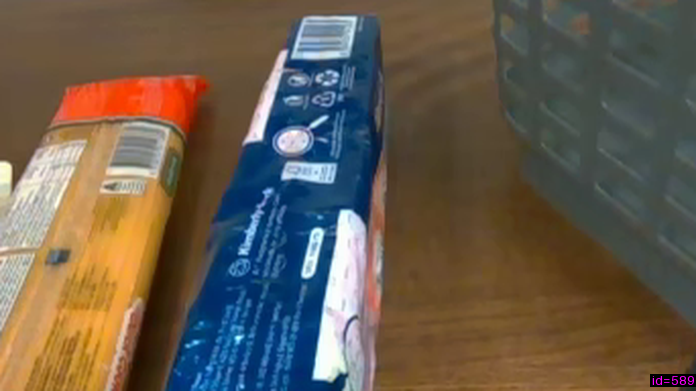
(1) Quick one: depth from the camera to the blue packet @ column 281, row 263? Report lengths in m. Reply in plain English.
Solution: It's roughly 0.234 m from the lens.
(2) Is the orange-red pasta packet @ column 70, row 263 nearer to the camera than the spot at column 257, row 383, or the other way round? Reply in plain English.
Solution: It's the spot at column 257, row 383.
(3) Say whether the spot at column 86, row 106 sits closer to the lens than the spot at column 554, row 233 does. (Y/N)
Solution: N
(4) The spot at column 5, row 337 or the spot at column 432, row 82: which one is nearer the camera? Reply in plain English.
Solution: Pretty sure it's the spot at column 5, row 337.
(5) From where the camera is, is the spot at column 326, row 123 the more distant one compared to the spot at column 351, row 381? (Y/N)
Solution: Y
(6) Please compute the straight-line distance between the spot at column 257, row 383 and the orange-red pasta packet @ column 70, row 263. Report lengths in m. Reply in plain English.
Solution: That's roughly 0.149 m.
